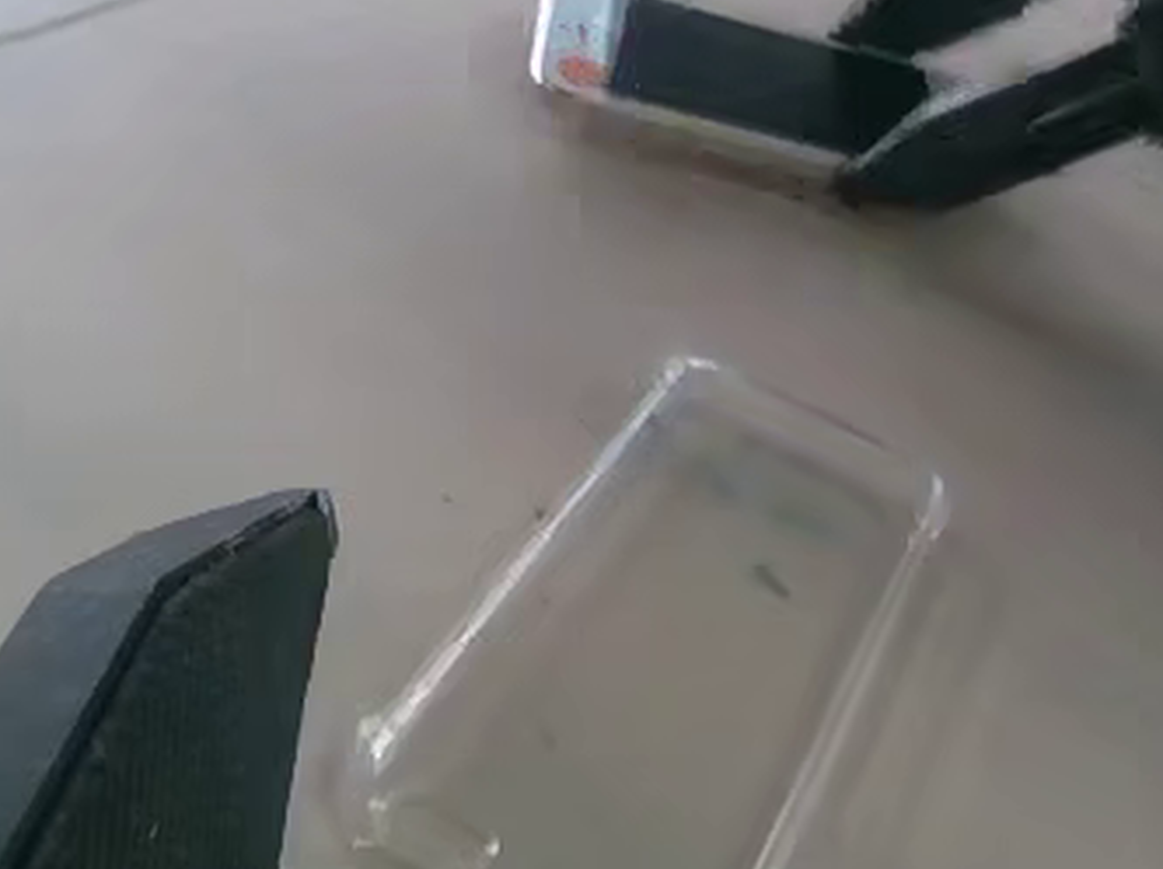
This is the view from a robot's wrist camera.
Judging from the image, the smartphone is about 0.090 metres long.
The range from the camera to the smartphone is 0.339 metres.
